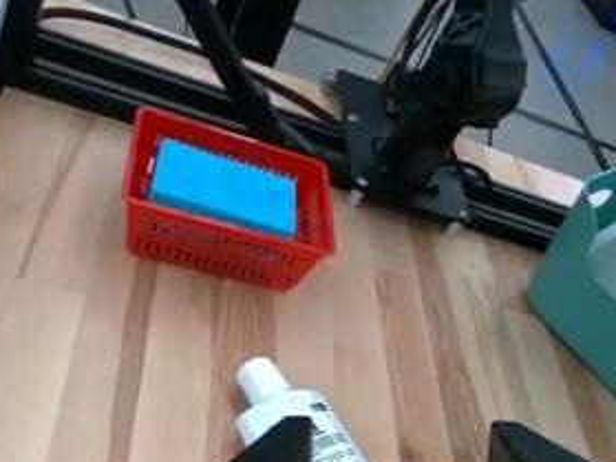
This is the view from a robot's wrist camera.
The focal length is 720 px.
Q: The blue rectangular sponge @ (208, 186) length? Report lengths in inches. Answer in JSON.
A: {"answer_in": 4.0}
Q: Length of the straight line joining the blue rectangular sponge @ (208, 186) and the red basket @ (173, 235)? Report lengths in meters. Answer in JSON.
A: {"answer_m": 0.043}
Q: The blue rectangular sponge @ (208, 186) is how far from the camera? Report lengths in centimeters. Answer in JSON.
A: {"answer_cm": 50.4}
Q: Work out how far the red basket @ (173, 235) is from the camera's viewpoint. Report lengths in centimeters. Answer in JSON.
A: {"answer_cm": 49.6}
